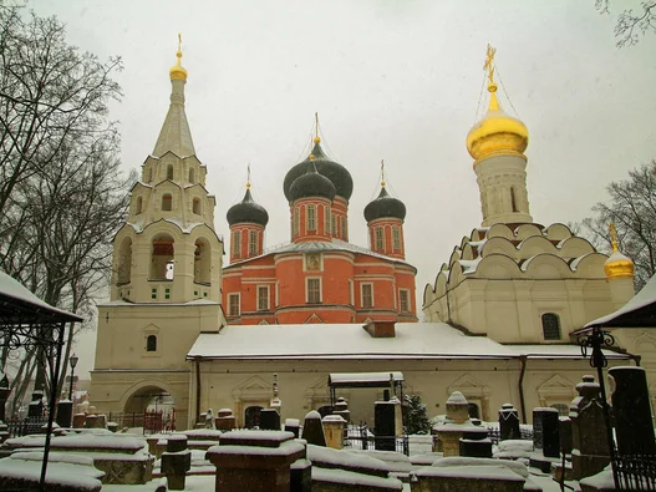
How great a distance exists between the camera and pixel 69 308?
986 inches

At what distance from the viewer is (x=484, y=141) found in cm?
2816

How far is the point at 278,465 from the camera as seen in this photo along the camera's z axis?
5.02 m

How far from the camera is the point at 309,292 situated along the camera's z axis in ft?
98.8

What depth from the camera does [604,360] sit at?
22.2 feet

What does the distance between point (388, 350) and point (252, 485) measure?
17.3 meters

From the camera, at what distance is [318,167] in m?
37.9

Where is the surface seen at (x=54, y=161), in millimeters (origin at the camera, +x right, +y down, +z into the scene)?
(-7912, -2446, 16501)

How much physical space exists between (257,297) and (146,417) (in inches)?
452

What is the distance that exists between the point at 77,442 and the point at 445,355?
15.4 meters

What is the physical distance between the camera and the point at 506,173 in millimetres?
27806

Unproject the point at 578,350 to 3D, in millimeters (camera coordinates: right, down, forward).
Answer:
(10092, 4217, 22823)

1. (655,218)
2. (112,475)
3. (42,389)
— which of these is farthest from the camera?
(655,218)

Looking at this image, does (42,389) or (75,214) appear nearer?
(75,214)

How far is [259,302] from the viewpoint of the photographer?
3223 cm

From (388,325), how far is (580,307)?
8279 mm

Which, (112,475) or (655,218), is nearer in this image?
(112,475)

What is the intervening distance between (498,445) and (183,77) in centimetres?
2024

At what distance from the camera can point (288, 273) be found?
30.5 m

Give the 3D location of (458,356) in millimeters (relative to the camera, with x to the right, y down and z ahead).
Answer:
(4981, 4221, 21608)

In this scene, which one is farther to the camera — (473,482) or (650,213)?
(650,213)

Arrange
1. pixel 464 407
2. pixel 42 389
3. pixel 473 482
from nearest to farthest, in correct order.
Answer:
pixel 473 482 → pixel 464 407 → pixel 42 389

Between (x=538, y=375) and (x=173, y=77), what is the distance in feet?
65.7
